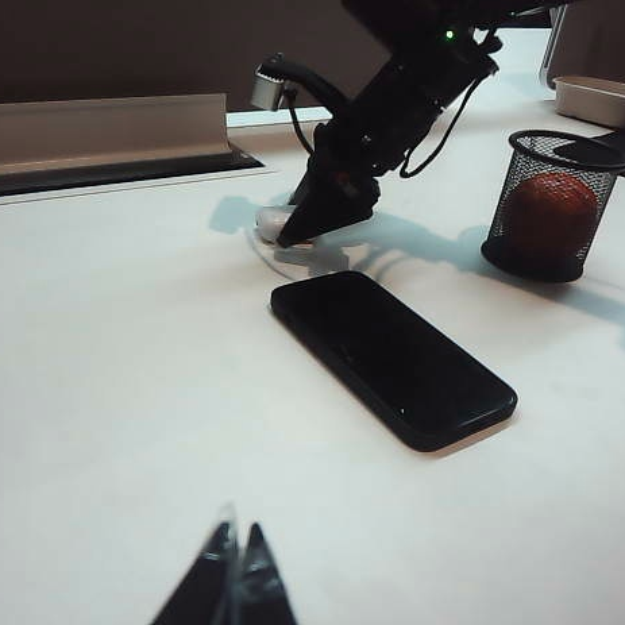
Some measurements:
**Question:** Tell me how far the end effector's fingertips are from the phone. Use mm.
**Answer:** 264 mm

